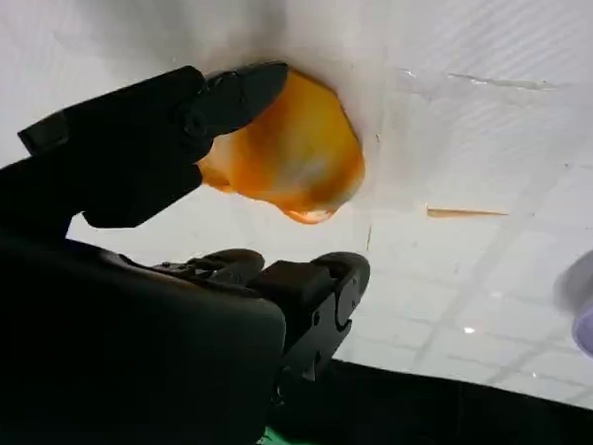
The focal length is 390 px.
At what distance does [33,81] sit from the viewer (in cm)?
23.7

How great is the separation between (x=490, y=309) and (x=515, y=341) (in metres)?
0.068

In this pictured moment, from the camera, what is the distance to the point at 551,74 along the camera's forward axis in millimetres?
155

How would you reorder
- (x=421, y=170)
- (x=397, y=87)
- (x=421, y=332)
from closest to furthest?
(x=397, y=87)
(x=421, y=170)
(x=421, y=332)

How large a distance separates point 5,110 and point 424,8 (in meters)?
0.284

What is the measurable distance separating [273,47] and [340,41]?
0.031 m

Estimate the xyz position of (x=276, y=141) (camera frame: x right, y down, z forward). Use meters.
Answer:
(-0.009, -0.036, 0.174)

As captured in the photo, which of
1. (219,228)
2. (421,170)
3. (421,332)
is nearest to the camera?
(421,170)

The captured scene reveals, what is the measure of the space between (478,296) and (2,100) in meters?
0.373

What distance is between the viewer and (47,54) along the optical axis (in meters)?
0.217

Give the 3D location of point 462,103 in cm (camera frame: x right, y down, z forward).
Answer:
(7.5, -5.4, 17.4)

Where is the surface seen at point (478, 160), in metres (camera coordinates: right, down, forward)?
(0.092, -0.032, 0.196)

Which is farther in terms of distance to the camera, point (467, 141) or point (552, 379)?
point (552, 379)

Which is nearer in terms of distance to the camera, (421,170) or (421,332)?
(421,170)

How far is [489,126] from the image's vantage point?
180 mm

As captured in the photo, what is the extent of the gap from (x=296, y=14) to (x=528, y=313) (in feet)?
0.911

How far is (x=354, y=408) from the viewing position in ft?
2.561

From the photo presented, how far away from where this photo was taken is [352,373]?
32.09 inches

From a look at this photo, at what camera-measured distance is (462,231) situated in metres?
0.242

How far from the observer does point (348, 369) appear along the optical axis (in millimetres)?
819

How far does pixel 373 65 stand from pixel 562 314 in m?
0.246

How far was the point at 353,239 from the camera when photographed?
0.281 m

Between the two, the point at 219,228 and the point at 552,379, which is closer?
the point at 219,228
